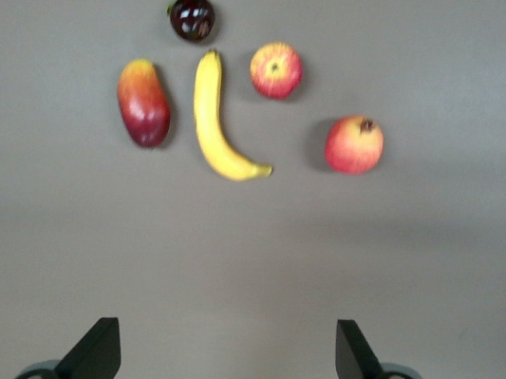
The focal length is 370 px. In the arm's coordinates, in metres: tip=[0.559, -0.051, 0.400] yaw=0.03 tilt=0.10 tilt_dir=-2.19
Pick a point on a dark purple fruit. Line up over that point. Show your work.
Dark purple fruit: pixel (192, 12)
Going straight down, the gripper lands at: (259, 196)
Offset right in the picture ≈ -0.080 m
Offset up in the picture ≈ 0.250 m
Picture right, in the arm's axes = (cos(yaw), sin(yaw)) = (cos(0.03), sin(0.03)) = (1.000, 0.030)
Picture up, in the arm's axes = (-sin(yaw), cos(yaw)) = (-0.030, 1.000)
Move = offset right * picture right + offset up * picture up = -0.080 * (1.000, 0.030) + 0.250 * (-0.030, 1.000) = (-0.087, 0.248) m
Target = tip + move = (0.559, -0.051) + (-0.087, 0.248) = (0.472, 0.197) m
Distance to move = sqrt((-0.087)^2 + 0.248^2) = 0.263 m
Lined up to begin with (within 0.02 m)? 0.263 >= 0.02, so no
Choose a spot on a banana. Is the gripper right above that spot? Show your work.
Banana: pixel (223, 158)
Going straight down, the gripper lands at: (259, 196)
Offset right in the picture ≈ -0.048 m
Offset up in the picture ≈ 0.061 m
Picture right, in the arm's axes = (cos(yaw), sin(yaw)) = (cos(0.03), sin(0.03)) = (1.000, 0.030)
Picture up, in the arm's axes = (-sin(yaw), cos(yaw)) = (-0.030, 1.000)
Move = offset right * picture right + offset up * picture up = -0.048 * (1.000, 0.030) + 0.061 * (-0.030, 1.000) = (-0.050, 0.060) m
Target = tip + move = (0.559, -0.051) + (-0.050, 0.060) = (0.509, 0.009) m
Distance to move = sqrt((-0.050)^2 + 0.060^2) = 0.078 m
Lined up (within 0.02 m)? 0.078 >= 0.02, so no
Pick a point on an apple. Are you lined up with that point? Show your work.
Apple: pixel (354, 141)
Going straight down, the gripper lands at: (259, 196)
Offset right in the picture ≈ 0.127 m
Offset up in the picture ≈ 0.082 m
Picture right, in the arm's axes = (cos(yaw), sin(yaw)) = (cos(0.03), sin(0.03)) = (1.000, 0.030)
Picture up, in the arm's axes = (-sin(yaw), cos(yaw)) = (-0.030, 1.000)
Move = offset right * picture right + offset up * picture up = 0.127 * (1.000, 0.030) + 0.082 * (-0.030, 1.000) = (0.125, 0.086) m
Target = tip + move = (0.559, -0.051) + (0.125, 0.086) = (0.684, 0.035) m
Distance to move = sqrt(0.125^2 + 0.086^2) = 0.152 m
Lined up (within 0.02 m)? 0.152 >= 0.02, so no
